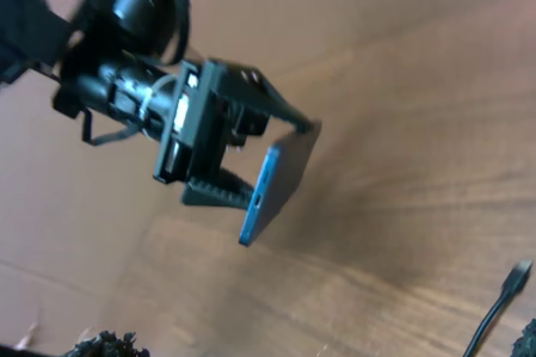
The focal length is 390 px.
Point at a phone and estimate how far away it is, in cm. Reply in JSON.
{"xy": [287, 157], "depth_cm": 25.7}
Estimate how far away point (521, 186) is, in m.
0.328
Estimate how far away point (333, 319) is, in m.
0.399
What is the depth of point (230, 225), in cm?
65.5
